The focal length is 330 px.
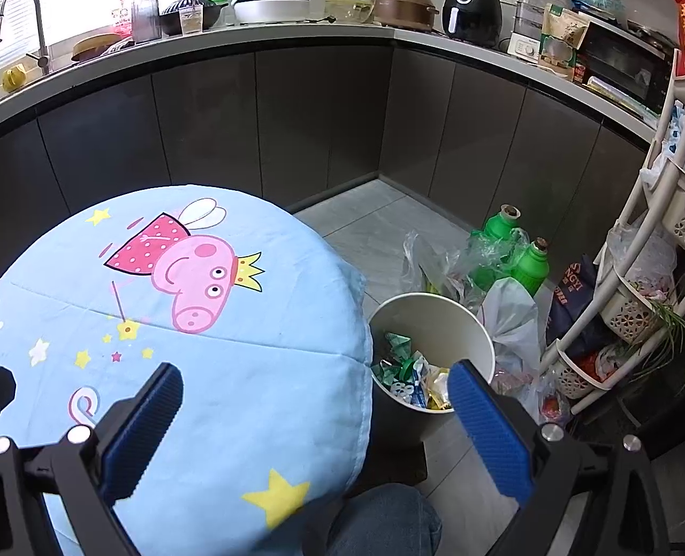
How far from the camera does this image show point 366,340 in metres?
0.332

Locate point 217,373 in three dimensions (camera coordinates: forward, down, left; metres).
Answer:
(0.279, 0.089, 0.114)

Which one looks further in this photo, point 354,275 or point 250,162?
point 250,162

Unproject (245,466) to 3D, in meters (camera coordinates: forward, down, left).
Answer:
(0.222, 0.150, 0.074)

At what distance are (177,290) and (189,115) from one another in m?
0.720

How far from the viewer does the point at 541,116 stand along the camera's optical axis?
0.895 metres

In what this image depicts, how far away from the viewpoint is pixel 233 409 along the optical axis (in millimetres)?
256

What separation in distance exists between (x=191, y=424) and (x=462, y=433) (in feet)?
2.586

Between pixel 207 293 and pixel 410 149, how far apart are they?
132.5 centimetres

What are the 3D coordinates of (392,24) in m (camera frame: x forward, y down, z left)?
(1.148, -1.132, -0.248)

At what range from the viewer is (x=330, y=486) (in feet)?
0.758

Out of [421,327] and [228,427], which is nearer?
[228,427]

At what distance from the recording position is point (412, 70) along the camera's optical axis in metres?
1.182

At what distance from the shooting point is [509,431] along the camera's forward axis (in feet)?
0.231

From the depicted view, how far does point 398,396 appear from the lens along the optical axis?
45.4 centimetres

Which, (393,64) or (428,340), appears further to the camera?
(393,64)

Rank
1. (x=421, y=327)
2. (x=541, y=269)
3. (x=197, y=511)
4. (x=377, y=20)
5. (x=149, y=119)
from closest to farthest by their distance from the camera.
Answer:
(x=197, y=511)
(x=421, y=327)
(x=149, y=119)
(x=541, y=269)
(x=377, y=20)

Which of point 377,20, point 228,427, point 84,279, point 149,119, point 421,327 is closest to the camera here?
point 228,427

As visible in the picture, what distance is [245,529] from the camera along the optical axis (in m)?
0.186

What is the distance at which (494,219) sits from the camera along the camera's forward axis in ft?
3.203

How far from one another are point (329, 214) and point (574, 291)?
1.019m

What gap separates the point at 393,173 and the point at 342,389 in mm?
1461

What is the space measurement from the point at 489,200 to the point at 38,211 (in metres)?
1.589
